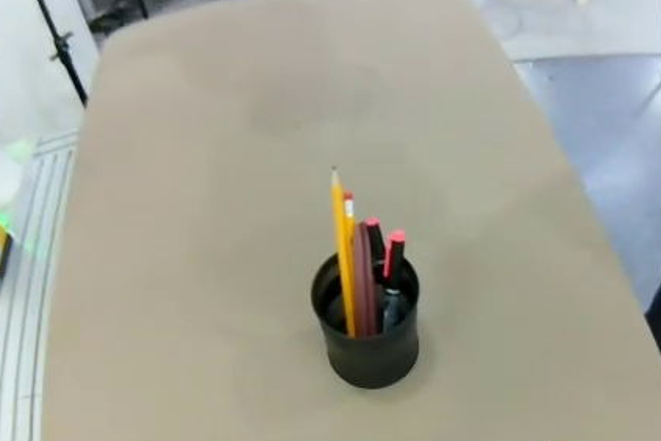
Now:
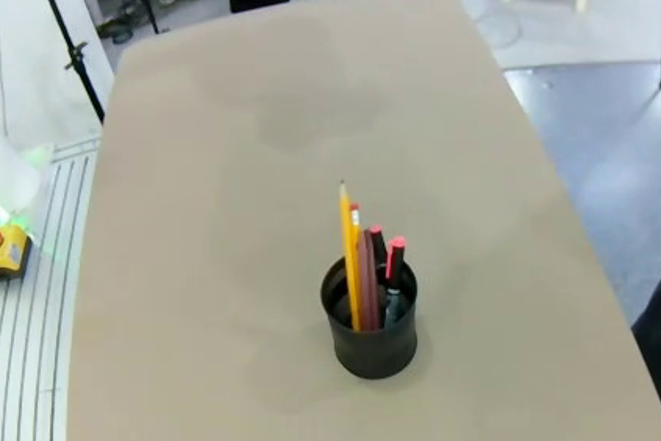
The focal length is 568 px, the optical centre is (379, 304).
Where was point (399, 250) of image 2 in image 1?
[398, 245]
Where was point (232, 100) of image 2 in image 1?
[219, 88]
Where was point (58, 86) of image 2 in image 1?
[49, 79]
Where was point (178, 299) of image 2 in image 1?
[159, 300]
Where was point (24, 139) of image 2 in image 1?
[10, 134]
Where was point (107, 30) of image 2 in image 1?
[99, 24]
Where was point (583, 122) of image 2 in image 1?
[585, 116]
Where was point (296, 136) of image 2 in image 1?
[287, 124]
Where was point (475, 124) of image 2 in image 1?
[479, 111]
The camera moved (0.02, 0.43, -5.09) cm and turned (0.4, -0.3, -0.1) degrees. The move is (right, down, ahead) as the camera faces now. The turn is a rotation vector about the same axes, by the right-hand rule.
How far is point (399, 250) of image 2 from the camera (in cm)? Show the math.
In image 1: (398, 245)
Lens distortion: small
Without the rotation = (398, 245) rotated by (-0.4, 0.3, 0.1) degrees = (401, 249)
Parallax in x = 401 - 399 = 2 px, too small to triangulate
Depth by eye ≈ 48.5 cm
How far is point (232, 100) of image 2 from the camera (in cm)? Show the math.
In image 1: (219, 88)
Lens distortion: too large to triangulate
Depth by eye ≈ 77.1 cm
